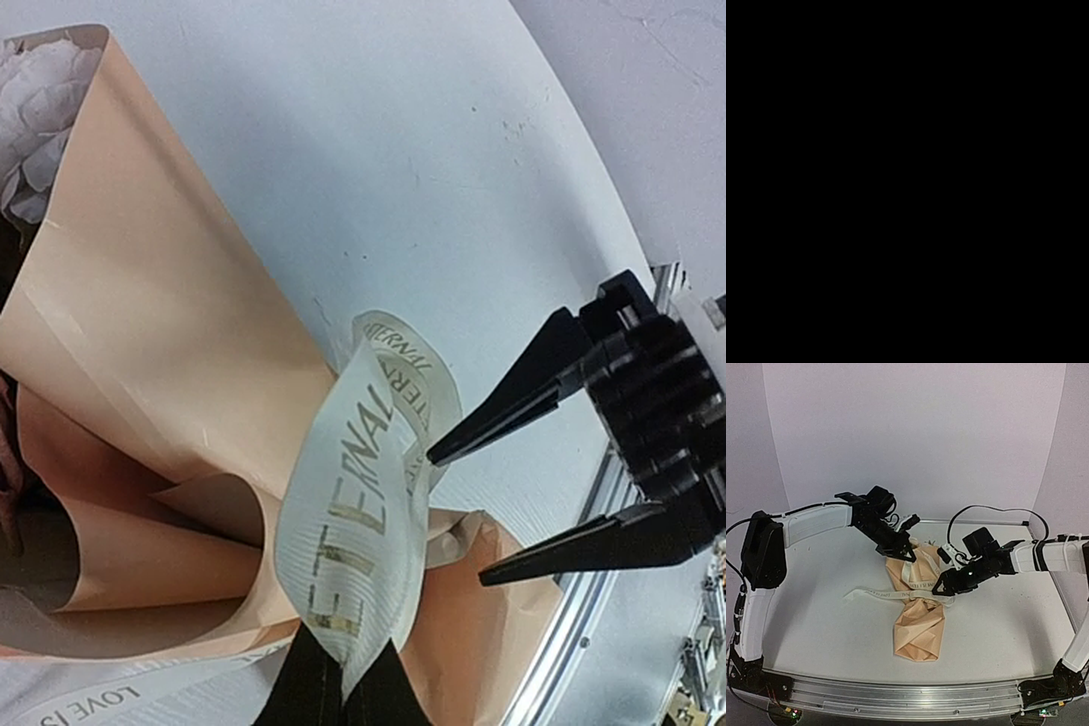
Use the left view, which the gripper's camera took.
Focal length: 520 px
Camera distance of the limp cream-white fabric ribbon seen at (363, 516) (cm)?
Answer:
10.4 centimeters
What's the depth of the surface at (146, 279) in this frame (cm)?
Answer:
11.5 centimeters
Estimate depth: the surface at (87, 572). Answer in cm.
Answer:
9.5 centimeters
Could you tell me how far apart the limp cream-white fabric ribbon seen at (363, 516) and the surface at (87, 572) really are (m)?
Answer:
0.062 meters
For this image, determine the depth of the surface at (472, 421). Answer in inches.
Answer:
7.5 inches
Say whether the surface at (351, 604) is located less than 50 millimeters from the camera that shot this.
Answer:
No
